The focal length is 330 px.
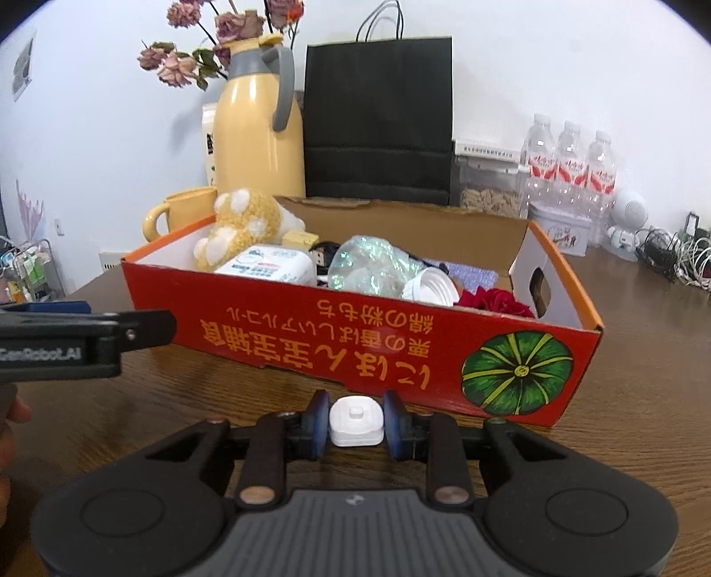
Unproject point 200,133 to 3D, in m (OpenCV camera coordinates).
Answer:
(-0.388, -0.466, 0.660)

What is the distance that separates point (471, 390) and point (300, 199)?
1.022 ft

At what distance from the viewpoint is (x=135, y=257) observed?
22.5 cm

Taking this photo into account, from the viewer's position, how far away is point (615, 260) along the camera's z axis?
1.475ft

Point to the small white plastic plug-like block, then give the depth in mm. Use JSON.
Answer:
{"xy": [357, 421], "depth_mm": 115}

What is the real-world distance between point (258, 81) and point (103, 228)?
0.981 meters

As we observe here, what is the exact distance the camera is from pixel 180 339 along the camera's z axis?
23.2 cm

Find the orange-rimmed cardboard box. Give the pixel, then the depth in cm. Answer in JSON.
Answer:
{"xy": [312, 328], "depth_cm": 17.8}

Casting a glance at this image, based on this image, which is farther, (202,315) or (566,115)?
(566,115)

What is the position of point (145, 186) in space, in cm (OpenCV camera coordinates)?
(-63.2, -40.1, 78.2)

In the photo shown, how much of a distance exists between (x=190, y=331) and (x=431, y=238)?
0.266 meters

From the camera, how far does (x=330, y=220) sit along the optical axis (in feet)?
1.262

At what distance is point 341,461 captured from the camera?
0.157 metres

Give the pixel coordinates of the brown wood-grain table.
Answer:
(644, 399)

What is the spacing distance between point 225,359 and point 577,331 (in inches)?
8.69

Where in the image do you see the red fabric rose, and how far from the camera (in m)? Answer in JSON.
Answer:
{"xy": [496, 301], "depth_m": 0.176}

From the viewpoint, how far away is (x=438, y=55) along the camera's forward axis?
1.216 feet

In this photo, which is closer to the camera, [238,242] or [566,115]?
[238,242]

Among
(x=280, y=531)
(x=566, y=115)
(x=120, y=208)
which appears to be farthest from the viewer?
(x=120, y=208)

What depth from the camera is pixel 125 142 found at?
28.37 inches

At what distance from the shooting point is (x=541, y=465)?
0.061 metres
